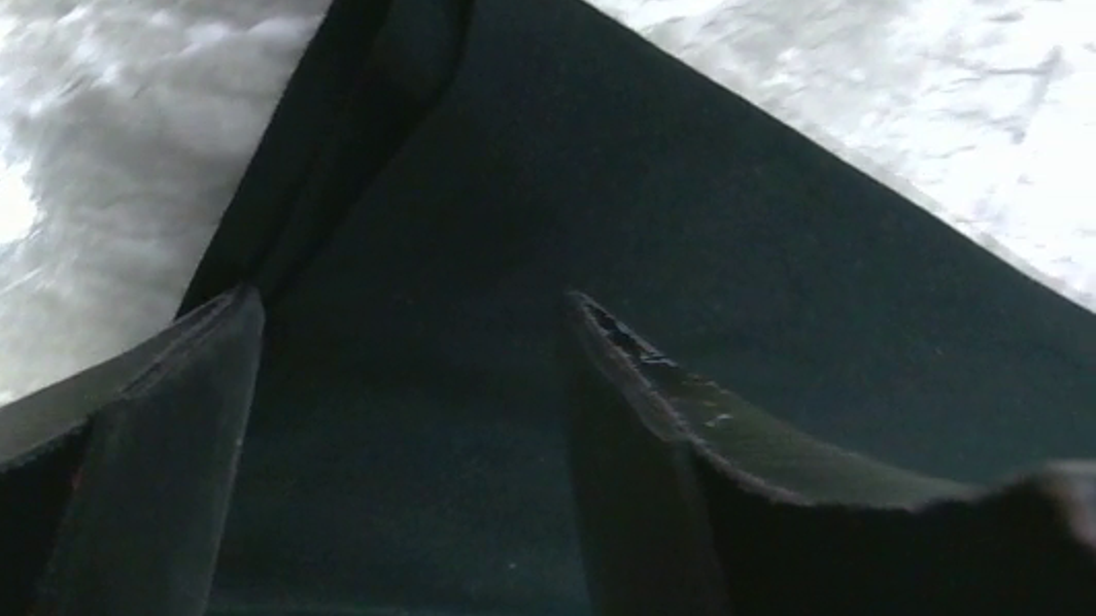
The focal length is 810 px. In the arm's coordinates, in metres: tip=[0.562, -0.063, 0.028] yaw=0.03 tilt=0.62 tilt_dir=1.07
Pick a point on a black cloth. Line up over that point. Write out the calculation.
Black cloth: at (481, 153)
Going straight down, the gripper lands at: (385, 282)
Offset right in the image ≈ 0.019 m
Offset up in the image ≈ 0.025 m
Image right, in the arm's axes = (cos(yaw), sin(yaw)) = (cos(0.03), sin(0.03)) = (1.000, 0.030)
Image up, in the arm's axes = (-sin(yaw), cos(yaw)) = (-0.030, 1.000)
Move = offset right · image right + offset up · image up = 0.019 · (1.000, 0.030) + 0.025 · (-0.030, 1.000) = (0.018, 0.026) m
Target = tip + move = (0.562, -0.063) + (0.018, 0.026) = (0.580, -0.037) m
Distance to move = √(0.018² + 0.026²) = 0.032 m
Lined up already (within 0.02 m)? 0.032 ≥ 0.02, so no
